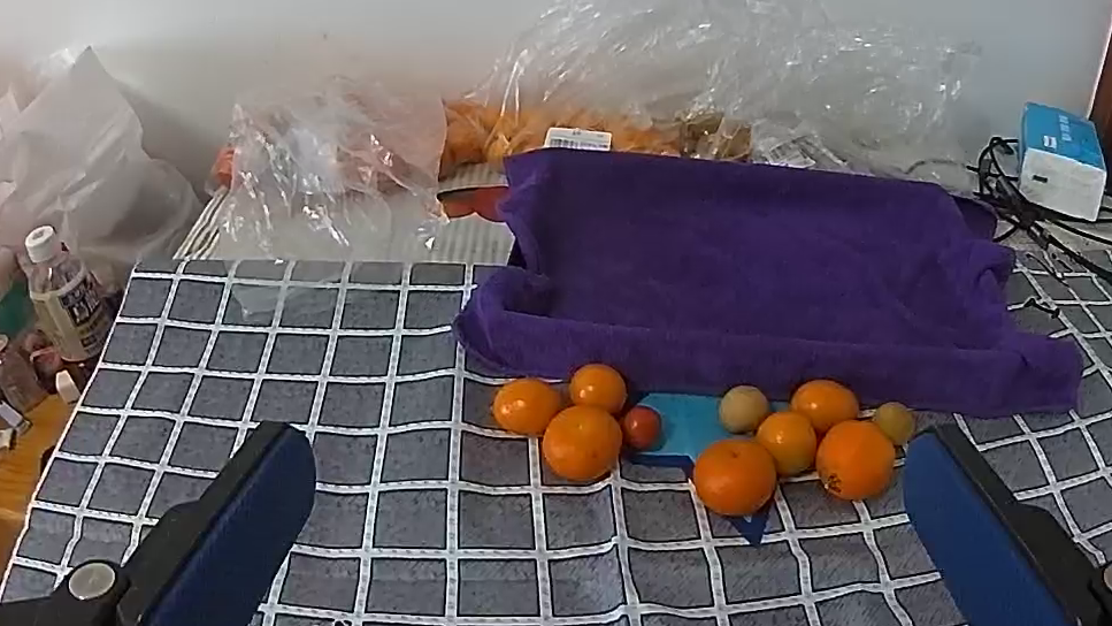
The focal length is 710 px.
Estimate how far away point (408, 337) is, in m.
0.425
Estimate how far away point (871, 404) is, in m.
0.393
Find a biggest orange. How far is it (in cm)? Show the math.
Location: (580, 442)
Edge pixels: (541, 443), (622, 443)
Apparent span = 622 - 541 = 81 px
Real span ≈ 4.1 cm
Depth = focal length * real span / apparent span = 710 * 4.1 / 81 = 35.9 cm
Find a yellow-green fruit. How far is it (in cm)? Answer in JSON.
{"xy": [739, 411], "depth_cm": 36.9}
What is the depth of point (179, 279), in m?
0.432
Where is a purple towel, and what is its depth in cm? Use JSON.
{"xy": [695, 276], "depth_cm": 48.8}
